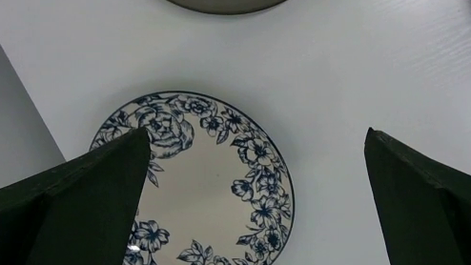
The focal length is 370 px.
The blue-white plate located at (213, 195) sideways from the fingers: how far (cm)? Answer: left by 5.3
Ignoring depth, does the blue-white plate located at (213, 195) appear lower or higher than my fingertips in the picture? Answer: lower
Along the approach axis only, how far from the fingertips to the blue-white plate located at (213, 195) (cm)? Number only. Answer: 8.2
